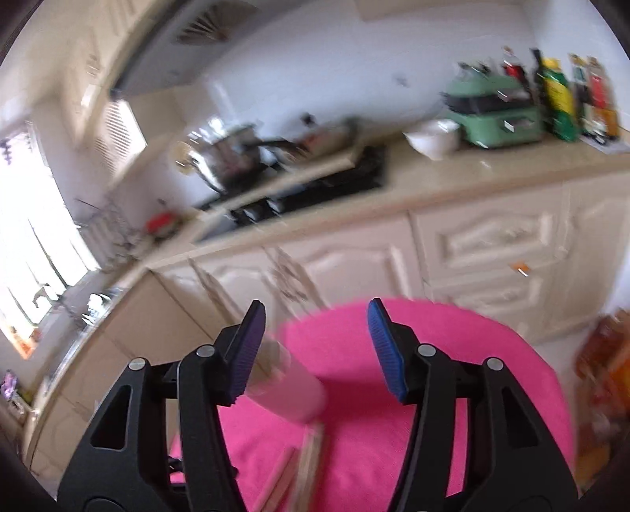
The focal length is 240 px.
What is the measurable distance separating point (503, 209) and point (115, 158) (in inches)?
72.11

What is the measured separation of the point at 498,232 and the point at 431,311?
0.302 metres

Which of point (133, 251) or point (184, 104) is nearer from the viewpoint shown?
point (184, 104)

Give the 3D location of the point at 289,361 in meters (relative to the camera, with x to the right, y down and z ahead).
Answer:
(-0.029, 0.129, 0.239)

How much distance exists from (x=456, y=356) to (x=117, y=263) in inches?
73.54

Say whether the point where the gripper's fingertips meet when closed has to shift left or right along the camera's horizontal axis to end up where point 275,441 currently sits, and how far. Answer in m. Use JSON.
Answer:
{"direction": "left", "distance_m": 0.058}

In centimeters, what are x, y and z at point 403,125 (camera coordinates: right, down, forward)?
(35.8, -48.6, 87.9)

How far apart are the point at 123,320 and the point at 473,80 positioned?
5.310 ft

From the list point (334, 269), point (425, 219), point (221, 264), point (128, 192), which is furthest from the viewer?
point (128, 192)

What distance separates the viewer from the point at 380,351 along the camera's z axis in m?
0.093

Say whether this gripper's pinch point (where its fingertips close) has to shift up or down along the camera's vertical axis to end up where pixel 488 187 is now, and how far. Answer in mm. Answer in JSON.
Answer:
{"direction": "up", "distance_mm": 150}

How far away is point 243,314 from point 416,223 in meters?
0.810

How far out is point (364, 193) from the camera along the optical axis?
593 mm

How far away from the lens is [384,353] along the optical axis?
0.290ft

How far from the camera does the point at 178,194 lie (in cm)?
150.7

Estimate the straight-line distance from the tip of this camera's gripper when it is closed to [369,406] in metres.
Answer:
0.219

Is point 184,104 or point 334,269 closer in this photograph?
point 334,269

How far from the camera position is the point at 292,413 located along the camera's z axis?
0.817ft

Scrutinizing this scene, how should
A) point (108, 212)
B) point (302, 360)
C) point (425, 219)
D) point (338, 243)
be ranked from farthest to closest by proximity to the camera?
point (108, 212)
point (338, 243)
point (425, 219)
point (302, 360)

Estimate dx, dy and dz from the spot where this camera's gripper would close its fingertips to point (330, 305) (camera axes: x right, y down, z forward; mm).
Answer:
(43, 167, 641)

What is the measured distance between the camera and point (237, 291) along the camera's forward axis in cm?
88.9

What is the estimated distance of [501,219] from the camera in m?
0.429

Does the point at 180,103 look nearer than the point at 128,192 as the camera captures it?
Yes

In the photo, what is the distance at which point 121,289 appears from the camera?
0.962m

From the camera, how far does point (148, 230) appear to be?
143.0 centimetres

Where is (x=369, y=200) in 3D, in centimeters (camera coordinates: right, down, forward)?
(12.3, -9.8, 54.9)

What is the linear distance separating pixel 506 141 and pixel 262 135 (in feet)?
3.387
